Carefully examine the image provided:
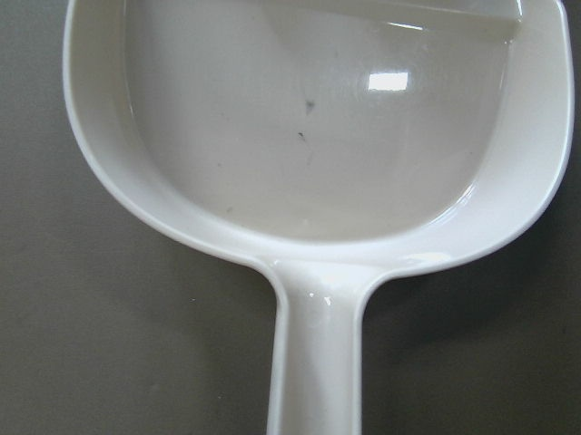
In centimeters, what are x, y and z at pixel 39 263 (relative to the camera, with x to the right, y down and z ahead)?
(-12.1, 2.1, 20.2)

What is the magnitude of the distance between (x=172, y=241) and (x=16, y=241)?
7.3cm

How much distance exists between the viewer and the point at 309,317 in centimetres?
16.9

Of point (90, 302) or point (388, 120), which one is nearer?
point (90, 302)

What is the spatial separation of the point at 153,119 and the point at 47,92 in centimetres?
5.5

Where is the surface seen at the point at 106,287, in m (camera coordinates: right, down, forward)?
(-0.089, 0.033, 0.204)

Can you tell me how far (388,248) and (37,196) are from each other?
0.174m

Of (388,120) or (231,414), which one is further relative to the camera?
(388,120)

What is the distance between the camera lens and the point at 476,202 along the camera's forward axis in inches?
8.74

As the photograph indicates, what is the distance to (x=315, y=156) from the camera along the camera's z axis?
219 mm

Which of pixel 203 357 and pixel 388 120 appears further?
pixel 388 120

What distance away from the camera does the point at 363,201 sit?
219 mm

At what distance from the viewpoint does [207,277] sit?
0.209 meters

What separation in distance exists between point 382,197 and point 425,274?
46 millimetres

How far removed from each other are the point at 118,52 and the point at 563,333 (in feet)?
0.899

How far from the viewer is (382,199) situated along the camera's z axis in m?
0.220

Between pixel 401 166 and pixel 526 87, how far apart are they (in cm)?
8.3

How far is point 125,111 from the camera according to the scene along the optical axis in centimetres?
20.9

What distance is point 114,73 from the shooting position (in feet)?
0.684

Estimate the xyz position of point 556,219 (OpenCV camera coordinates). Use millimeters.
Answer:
(146, 0, 231)

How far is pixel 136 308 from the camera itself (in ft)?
0.671
